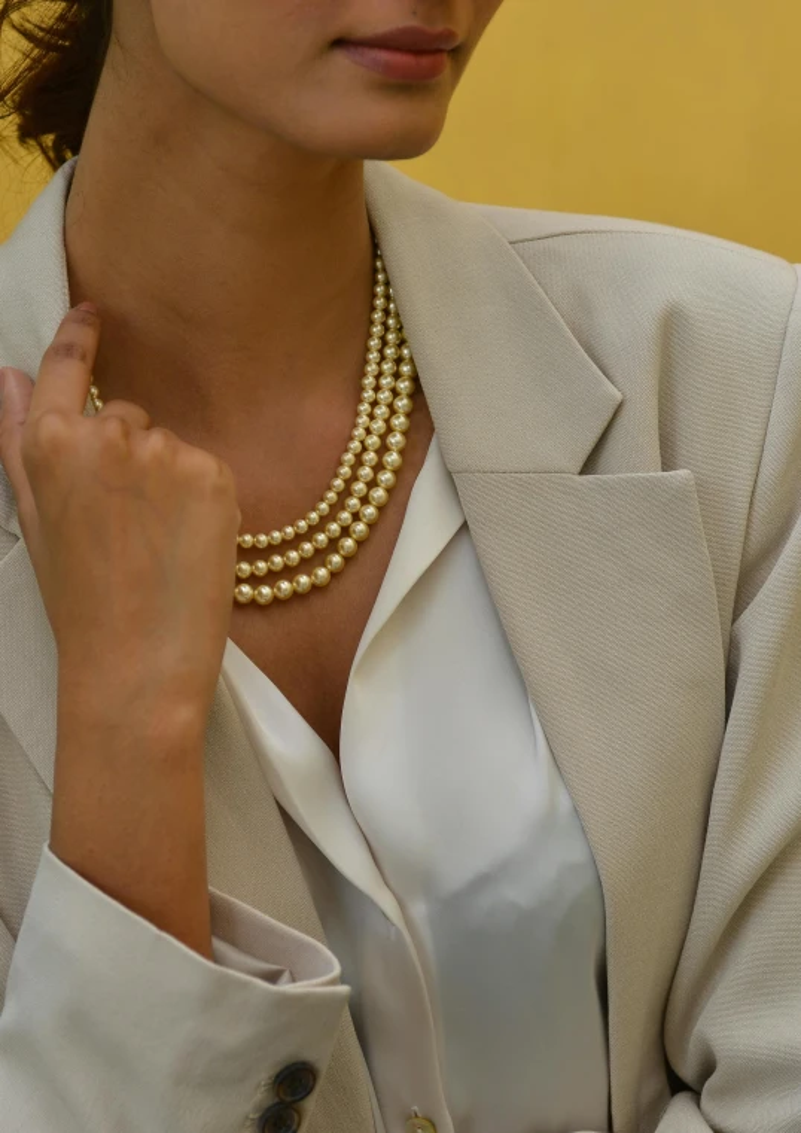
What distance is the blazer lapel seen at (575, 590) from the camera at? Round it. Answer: approx. 40 in
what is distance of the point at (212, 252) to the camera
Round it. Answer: approx. 41 in
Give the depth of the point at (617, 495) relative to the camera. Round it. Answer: approx. 40 in
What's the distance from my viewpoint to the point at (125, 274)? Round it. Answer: approx. 41 in
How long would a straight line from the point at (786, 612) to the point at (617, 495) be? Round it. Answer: approx. 3 in
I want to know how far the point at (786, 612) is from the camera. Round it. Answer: approx. 39 in
